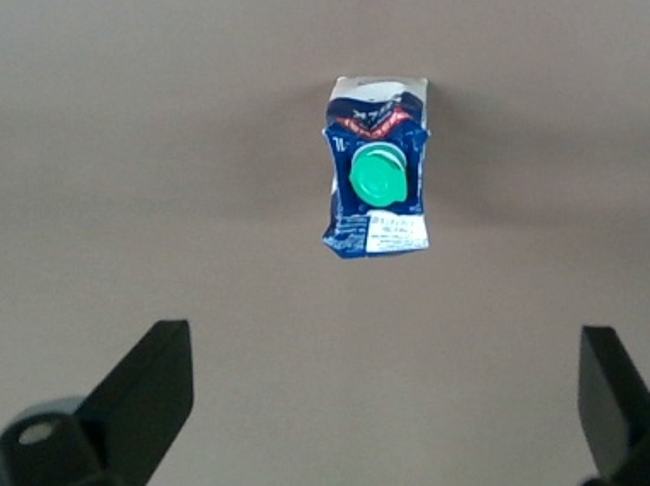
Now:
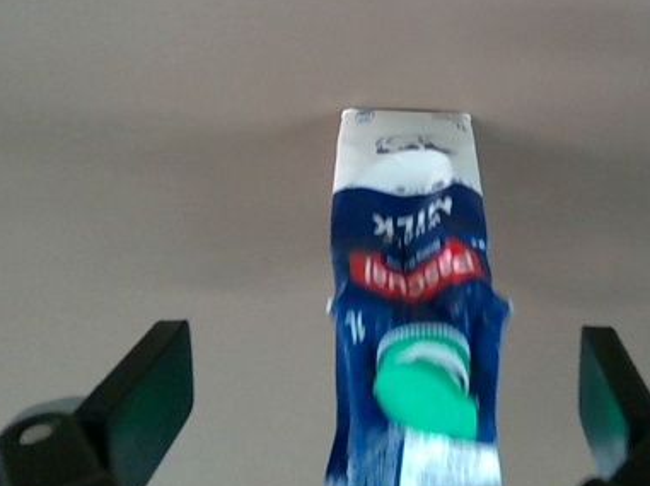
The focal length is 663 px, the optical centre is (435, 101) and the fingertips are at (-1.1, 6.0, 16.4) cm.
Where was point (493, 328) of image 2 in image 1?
[421, 146]
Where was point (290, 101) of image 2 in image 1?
[298, 73]
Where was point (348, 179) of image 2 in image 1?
[336, 96]
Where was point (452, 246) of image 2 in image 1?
[398, 110]
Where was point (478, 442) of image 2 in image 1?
[412, 212]
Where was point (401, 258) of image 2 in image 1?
[369, 126]
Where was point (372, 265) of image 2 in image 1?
[350, 121]
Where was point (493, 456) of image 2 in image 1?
[421, 223]
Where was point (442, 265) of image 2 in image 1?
[391, 119]
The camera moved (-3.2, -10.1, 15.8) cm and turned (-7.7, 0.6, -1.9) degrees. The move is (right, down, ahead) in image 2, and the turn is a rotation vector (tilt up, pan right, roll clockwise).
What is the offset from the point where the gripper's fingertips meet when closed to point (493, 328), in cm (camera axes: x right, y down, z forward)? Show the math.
In image 1: (421, 146)
Lens distortion: small
Corrected for the turn = (421, 146) rotated by (7.7, -0.6, 1.9) degrees = (414, 56)
Shift in y = 56 - 328 = -272 px
Pixels from centre = 56 - 101 = -45 px
Depth = (focal length * move down - pixels from centre * move ahead) / shift = (663 * (-10.1) - (-45) * 15.8) / (-272) = (-6696.3 - (-711)) / (-272) = -5985.3 / (-272) = 22.0 cm
Right of the camera = (x - centre x) * depth / focal length = (493 - 435) * 22.0 / 663 = 1.9 cm
Down from the camera = (y - centre y) * depth / focal length = (328 - 101) * 22.0 / 663 = 7.5 cm
From the fingertips = (right, down, depth) - fingertips = (1.9, 7.5, 22.0) - (-1.1, 6.0, 16.4) = (3.0, 1.5, 5.6) cm
Would closing now pinch that exact spot? no
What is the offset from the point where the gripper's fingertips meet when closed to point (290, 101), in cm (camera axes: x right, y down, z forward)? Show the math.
In image 1: (298, 73)
Lens distortion: small
Corrected for the turn = (298, 73) rotated by (7.7, -0.6, 1.9) degrees = (291, -22)
Shift in y = -22 - 101 = -123 px
Pixels from centre = -22 - 101 = -123 px
Depth = (focal length * move down - pixels from centre * move ahead) / shift = (663 * (-10.1) - (-123) * 15.8) / (-123) = (-6696.3 - (-1943.4)) / (-123) = -4752.9 / (-123) = 38.6 cm
Right of the camera = (x - centre x) * depth / focal length = (290 - 435) * 38.6 / 663 = -8.4 cm
Down from the camera = (y - centre y) * depth / focal length = (101 - 101) * 38.6 / 663 = 0.0 cm
From the fingertips = (right, down, depth) - fingertips = (-8.4, 0.0, 38.6) - (-1.1, 6.0, 16.4) = (-7.3, -6.0, 22.2) cm
Would closing now pinch that exact spot? no
